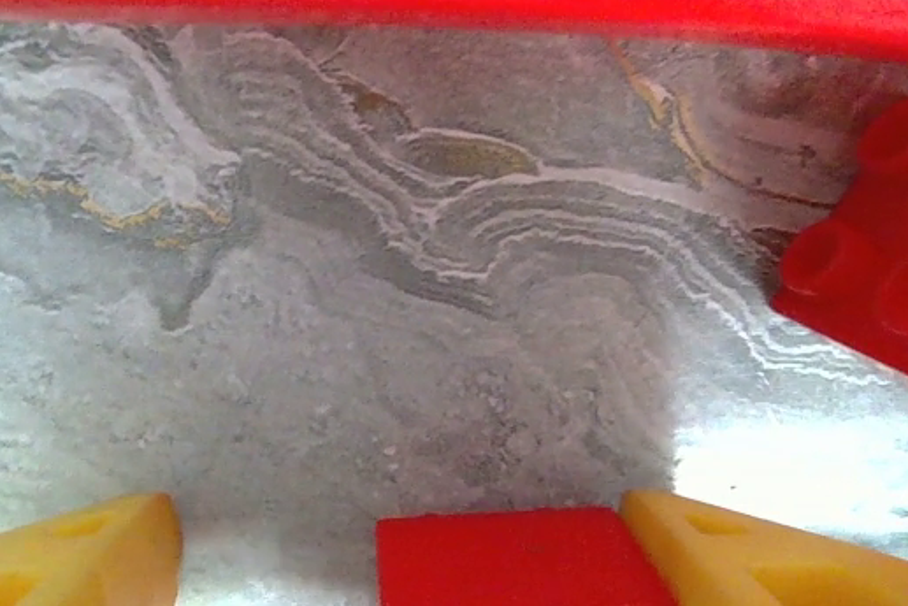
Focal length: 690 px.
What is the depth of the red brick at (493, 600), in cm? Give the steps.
Physical span ≈ 3.2 cm
Edge pixels: (380, 600), (675, 600)
Span in the image = 675 − 380 = 295 px
Depth = focal length × physical span ÷ span in the image = 690 × 3.2 ÷ 295 = 7.5 cm
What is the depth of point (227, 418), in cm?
9.1
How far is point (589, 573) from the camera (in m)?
0.078
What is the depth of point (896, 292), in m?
0.071
